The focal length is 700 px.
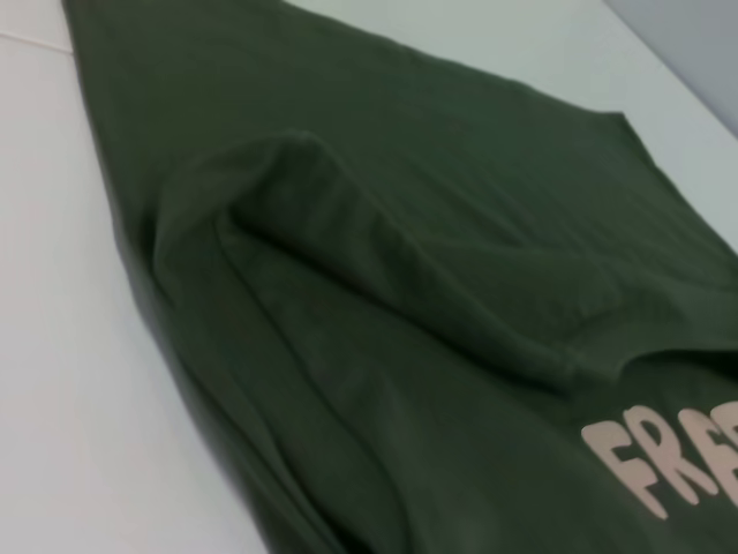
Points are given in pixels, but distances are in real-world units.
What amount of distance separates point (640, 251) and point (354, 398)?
31.6 centimetres

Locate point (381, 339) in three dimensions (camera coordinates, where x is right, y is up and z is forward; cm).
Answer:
(0.8, -2.3, 27.8)

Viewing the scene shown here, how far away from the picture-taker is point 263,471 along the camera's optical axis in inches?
8.31

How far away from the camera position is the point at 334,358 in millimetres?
255

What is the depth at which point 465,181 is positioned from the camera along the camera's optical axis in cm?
42.2

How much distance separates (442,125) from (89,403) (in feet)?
1.058

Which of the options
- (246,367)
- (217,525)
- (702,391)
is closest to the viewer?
(217,525)

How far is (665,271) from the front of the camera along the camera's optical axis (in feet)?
1.592

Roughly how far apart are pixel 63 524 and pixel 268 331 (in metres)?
0.095

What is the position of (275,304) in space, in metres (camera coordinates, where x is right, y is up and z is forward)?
(-0.032, -0.008, 0.260)

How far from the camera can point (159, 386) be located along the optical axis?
216 millimetres

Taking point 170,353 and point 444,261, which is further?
point 444,261

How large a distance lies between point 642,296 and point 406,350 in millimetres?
221

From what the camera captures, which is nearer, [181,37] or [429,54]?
[181,37]

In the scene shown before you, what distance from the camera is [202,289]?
24.9 centimetres

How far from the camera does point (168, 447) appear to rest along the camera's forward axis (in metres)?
0.204

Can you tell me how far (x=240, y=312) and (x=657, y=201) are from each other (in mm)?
443

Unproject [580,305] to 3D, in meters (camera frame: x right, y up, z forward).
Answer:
(0.121, -0.013, 0.389)

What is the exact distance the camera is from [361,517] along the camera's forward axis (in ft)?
0.704

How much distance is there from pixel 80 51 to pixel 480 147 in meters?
0.257

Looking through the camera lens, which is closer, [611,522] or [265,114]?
[611,522]

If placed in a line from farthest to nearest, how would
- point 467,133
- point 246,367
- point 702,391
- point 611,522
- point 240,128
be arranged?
point 467,133, point 702,391, point 240,128, point 611,522, point 246,367

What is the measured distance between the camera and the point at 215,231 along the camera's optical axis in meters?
0.271
